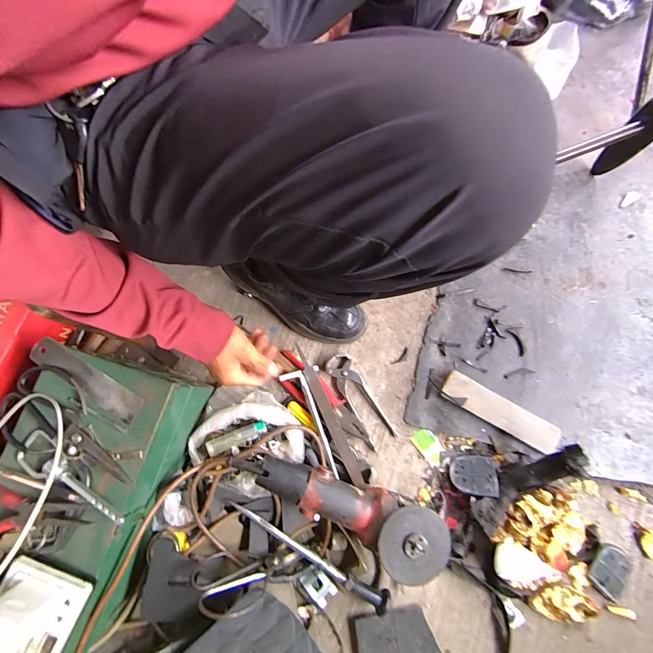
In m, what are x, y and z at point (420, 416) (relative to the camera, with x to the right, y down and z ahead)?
(0.150, 0.144, 0.541)

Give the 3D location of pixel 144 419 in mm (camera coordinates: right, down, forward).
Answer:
(-216, 110, 403)

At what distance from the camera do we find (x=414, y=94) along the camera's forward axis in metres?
0.16

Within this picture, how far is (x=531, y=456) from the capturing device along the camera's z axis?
1.665ft

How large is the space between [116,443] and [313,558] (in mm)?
303

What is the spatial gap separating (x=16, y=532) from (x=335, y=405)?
40.3cm

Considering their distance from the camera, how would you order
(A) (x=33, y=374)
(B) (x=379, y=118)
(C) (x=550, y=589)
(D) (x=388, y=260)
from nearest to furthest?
(B) (x=379, y=118) → (D) (x=388, y=260) → (A) (x=33, y=374) → (C) (x=550, y=589)

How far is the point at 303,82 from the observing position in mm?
180

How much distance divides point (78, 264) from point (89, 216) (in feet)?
0.15

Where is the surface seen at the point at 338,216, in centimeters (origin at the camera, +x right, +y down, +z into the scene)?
(0.7, -6.0, 18.6)

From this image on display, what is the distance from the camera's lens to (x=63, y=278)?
300 mm

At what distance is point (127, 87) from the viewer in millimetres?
233

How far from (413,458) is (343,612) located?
0.23 meters

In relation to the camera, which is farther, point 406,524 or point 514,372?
point 514,372

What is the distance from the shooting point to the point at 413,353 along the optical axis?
0.57 metres

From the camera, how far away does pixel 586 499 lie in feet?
1.64

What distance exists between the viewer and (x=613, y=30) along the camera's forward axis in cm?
68.9

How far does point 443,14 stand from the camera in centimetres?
40.5

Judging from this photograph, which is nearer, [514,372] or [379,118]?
[379,118]

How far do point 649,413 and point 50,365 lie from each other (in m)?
0.84

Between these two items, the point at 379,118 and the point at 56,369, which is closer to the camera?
the point at 379,118

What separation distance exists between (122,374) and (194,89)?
334mm

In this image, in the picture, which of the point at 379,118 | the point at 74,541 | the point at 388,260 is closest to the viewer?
the point at 379,118
